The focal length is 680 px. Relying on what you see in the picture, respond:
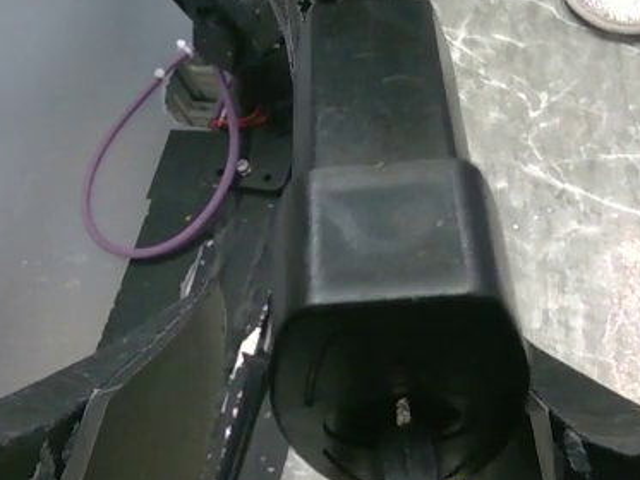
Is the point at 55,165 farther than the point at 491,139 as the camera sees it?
Yes

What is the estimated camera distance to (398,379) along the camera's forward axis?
0.077m

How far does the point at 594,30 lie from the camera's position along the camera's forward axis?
0.508m

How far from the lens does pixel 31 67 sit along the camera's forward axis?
638 mm

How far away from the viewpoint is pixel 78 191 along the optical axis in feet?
1.840

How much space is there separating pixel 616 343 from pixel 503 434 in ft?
1.192

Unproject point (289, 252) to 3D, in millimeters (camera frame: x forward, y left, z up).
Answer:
(74, 3, -1)

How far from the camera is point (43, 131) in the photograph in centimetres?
60.0

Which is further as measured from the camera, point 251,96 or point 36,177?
point 36,177

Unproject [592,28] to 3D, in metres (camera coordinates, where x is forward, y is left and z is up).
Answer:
(0.510, -0.213, 0.165)

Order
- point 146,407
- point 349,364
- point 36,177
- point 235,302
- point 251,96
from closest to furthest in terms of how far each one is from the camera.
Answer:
point 349,364 → point 146,407 → point 235,302 → point 251,96 → point 36,177

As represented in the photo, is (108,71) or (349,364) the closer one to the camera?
(349,364)

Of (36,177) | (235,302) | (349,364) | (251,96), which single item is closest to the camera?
(349,364)

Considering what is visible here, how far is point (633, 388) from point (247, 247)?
276 mm

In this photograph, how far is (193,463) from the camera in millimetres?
127

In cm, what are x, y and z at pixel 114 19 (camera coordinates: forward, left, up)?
(63.9, 19.4, 20.8)

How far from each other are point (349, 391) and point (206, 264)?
1.414ft

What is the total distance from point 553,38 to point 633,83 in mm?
73

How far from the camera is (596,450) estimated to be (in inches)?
2.44

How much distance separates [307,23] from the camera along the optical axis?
0.302 feet

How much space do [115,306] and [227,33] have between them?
0.214 m

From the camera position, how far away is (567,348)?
0.415 m

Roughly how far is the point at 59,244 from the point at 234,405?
0.204 meters
